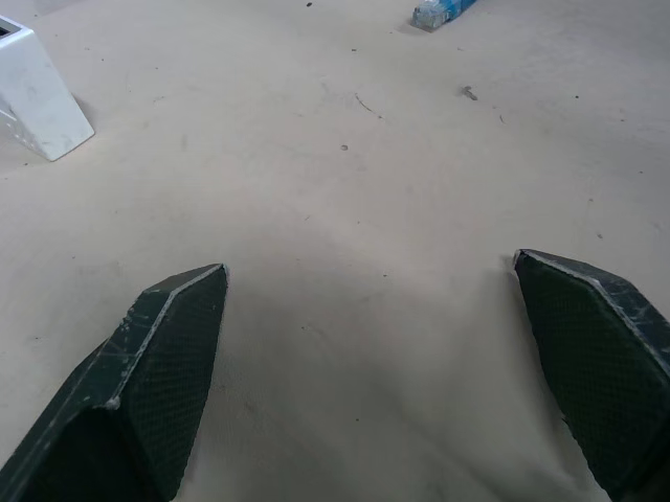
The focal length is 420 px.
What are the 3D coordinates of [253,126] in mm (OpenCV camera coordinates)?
(-28, -45, 145)

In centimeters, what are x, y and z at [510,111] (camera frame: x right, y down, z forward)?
(6.0, -4.8, 14.0)

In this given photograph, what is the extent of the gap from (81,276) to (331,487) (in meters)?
0.086

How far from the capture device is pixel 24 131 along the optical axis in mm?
134

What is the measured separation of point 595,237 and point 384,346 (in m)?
0.064

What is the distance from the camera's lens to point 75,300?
0.108 metres

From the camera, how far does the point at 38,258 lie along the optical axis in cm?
11.7

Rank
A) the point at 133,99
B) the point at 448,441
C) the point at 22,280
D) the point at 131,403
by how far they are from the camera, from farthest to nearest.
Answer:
the point at 133,99 > the point at 22,280 > the point at 448,441 > the point at 131,403

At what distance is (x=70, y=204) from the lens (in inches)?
5.11

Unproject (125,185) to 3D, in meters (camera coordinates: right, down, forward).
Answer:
(-0.068, -0.022, 0.133)

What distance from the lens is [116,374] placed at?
0.059m

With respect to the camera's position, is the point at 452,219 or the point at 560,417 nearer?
the point at 560,417

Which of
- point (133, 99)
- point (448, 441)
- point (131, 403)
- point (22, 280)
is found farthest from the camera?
point (133, 99)

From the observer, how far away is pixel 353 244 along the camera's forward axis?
11.3 centimetres

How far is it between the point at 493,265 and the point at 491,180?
0.030 meters

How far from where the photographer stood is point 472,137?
0.133m

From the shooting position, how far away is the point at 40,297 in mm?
109

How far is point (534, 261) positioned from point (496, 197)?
0.114 ft

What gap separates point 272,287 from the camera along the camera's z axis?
10.7cm

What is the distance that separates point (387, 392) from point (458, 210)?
0.055 metres

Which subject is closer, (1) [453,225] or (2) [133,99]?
(1) [453,225]

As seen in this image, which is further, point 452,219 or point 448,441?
point 452,219

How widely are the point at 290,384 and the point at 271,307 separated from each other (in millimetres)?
20
